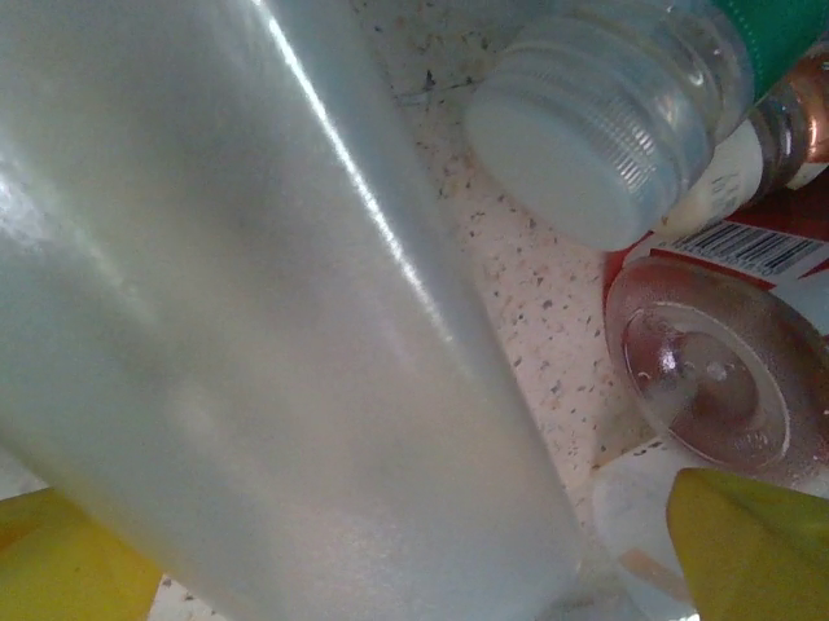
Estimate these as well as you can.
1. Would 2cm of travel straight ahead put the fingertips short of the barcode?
Yep.
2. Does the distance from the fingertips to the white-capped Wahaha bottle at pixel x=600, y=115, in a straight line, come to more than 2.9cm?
Yep.
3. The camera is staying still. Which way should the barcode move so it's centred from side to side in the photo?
left
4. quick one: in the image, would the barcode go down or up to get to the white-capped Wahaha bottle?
up
